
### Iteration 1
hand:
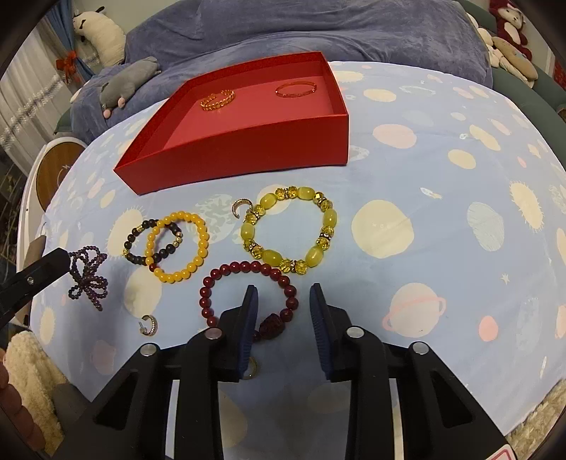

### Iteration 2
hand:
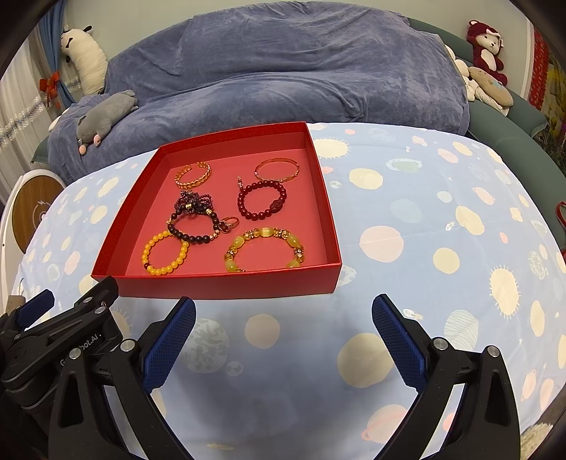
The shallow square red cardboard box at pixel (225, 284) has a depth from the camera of 0.16 m.
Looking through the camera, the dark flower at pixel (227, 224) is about 0.24 m away.
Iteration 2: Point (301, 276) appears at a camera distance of 0.15 m.
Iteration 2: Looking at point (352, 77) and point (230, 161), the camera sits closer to point (230, 161).
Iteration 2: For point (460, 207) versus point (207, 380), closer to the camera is point (207, 380).
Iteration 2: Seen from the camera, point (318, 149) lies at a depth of 0.33 m.
